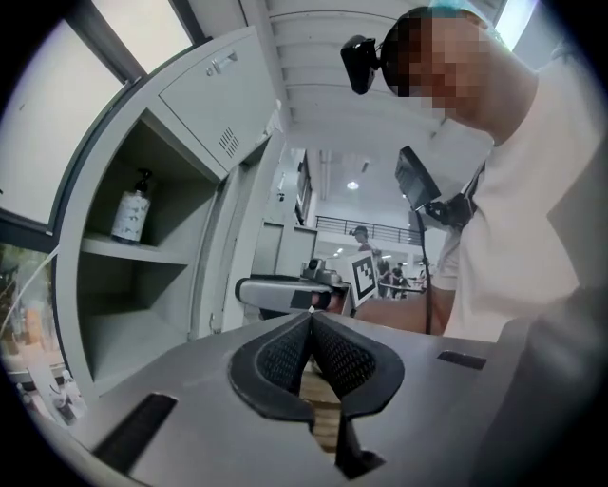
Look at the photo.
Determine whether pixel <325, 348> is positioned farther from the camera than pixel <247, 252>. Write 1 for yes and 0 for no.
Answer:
0
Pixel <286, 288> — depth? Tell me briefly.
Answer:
It's 5.5 in away.
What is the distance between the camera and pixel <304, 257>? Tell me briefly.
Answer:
Maybe 23.9 in.
